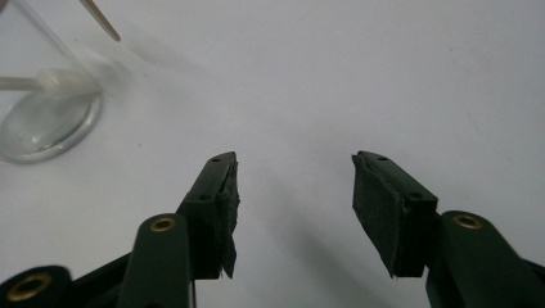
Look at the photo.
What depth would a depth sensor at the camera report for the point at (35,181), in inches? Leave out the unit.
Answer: 6.7
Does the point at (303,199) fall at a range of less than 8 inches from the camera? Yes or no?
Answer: yes
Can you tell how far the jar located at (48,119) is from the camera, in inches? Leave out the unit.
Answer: 7.5
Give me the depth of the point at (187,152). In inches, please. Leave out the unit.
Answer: 6.6
